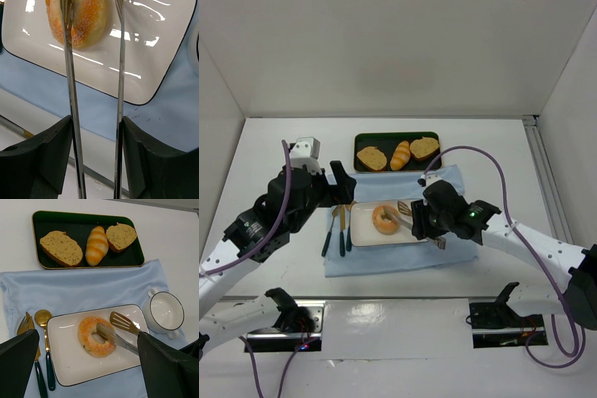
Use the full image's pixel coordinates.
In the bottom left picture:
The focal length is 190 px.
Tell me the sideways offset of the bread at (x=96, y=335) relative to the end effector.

0.011 m right, approximately.

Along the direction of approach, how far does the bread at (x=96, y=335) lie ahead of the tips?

0.148 m in the pointing direction.

